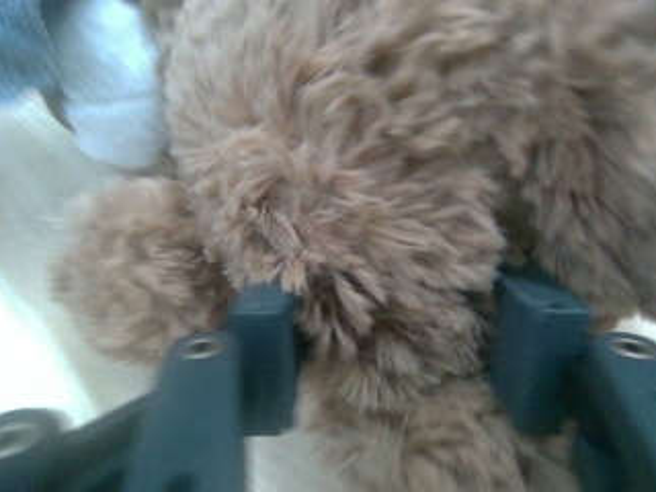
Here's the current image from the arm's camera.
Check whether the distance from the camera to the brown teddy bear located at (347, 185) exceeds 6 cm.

yes

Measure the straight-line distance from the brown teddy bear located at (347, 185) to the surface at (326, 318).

My estimate is 2.6 cm.

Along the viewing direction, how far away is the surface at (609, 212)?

Maybe 7.7 cm.

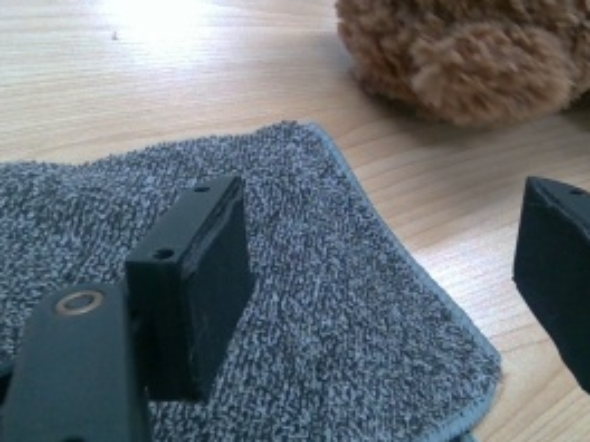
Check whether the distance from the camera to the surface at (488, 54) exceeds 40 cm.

no

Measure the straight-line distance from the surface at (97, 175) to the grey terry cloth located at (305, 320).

My estimate is 8.1 cm.

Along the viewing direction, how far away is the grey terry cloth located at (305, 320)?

Maybe 14.7 cm.

